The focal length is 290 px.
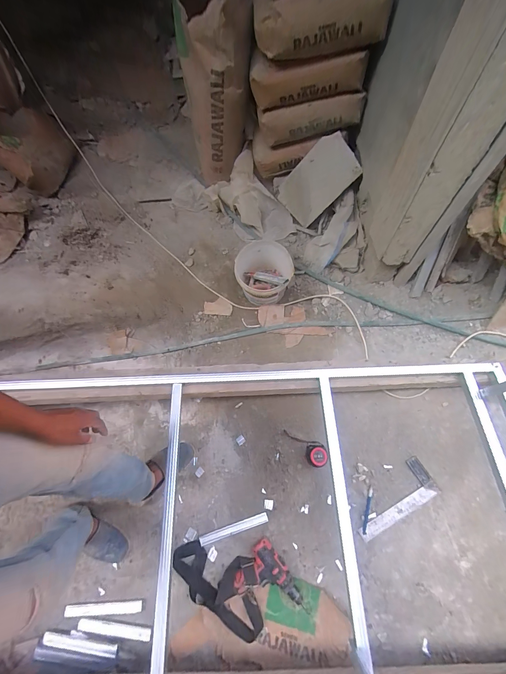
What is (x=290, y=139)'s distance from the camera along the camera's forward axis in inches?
48.86

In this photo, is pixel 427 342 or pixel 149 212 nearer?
pixel 427 342

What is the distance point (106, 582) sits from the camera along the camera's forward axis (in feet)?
2.991

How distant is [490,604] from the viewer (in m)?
0.848

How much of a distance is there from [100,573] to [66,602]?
106 millimetres

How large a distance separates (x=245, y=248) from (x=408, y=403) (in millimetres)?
841

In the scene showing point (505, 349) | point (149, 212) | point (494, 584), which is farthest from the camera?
point (149, 212)

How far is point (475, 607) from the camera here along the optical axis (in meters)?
0.843

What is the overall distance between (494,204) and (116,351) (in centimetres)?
145.7

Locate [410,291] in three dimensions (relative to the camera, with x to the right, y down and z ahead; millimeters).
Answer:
(649, -185, 1181)

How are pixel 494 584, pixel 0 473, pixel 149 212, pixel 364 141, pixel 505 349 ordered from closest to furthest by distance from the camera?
pixel 0 473, pixel 494 584, pixel 505 349, pixel 364 141, pixel 149 212

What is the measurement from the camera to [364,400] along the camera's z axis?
3.526 ft

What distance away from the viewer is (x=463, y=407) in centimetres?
106.2

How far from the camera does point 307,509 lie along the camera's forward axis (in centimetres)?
96.4

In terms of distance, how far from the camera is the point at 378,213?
1040 mm

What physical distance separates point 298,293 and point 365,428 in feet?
1.942

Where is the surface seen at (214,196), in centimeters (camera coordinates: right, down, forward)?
(-18.0, -65.7, 134.3)

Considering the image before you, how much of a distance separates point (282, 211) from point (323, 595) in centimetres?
141.1

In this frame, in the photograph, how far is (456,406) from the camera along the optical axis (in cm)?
106.9

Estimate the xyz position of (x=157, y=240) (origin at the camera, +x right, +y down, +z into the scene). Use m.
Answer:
(-0.460, -0.464, 1.381)

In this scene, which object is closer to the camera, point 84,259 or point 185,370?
point 185,370

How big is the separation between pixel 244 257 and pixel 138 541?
1.061m

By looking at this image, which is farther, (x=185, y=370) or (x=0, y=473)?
(x=185, y=370)
